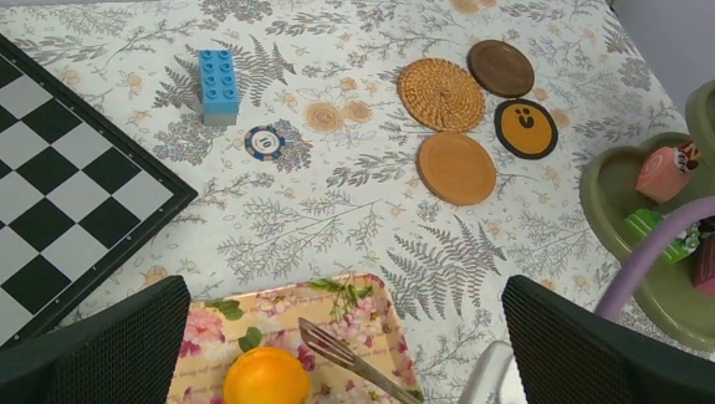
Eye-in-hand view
If you measured straight from pixel <704, 65> to pixel <101, 385> with a ruler, what would you get (cm)?
About 88.8 centimetres.
Okay, pixel <663, 70> versus pixel <101, 385>: which one's closer to the camera?
Pixel <101, 385>.
Tell me the distance from the camera to pixel <683, 366>. Measure in cm.
About 8.3 centimetres.
Give me the depth of pixel <195, 108>. Measure in cm.
About 53.5 centimetres.
please estimate depth for pixel <274, 257>
Measure in cm.
About 48.2 centimetres.
